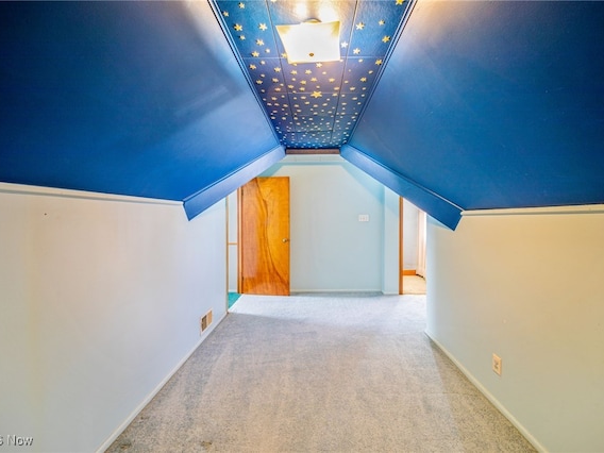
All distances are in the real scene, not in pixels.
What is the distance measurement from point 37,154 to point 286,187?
3.63 meters

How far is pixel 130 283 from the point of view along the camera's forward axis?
182cm

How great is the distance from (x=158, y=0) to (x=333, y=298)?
4073mm

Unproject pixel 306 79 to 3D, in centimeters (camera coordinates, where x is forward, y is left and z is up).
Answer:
(150, -3, 77)

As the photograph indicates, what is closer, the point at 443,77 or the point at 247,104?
the point at 443,77

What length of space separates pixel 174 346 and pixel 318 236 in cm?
288

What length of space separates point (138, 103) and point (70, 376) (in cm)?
128

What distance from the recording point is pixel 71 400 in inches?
54.1

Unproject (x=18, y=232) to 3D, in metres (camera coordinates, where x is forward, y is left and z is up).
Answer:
(1.15, 1.09, -0.02)

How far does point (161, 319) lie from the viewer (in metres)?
2.16

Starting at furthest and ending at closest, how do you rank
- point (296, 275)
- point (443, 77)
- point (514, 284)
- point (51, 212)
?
point (296, 275), point (514, 284), point (51, 212), point (443, 77)

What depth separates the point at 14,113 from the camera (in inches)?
33.8

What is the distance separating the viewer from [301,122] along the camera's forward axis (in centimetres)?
225

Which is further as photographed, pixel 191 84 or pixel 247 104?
pixel 247 104

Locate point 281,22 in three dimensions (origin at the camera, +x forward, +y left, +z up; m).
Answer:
(1.07, 0.07, 0.76)

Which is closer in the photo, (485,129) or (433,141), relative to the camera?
(485,129)

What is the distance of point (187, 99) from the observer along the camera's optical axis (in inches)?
50.5

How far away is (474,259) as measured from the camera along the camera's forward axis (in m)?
2.07

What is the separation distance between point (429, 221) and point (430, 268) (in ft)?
1.61

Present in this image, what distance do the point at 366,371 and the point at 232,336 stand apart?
4.75ft

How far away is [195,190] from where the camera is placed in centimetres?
246

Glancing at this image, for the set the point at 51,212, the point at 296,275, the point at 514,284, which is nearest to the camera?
the point at 51,212

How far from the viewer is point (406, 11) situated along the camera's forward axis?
97 cm
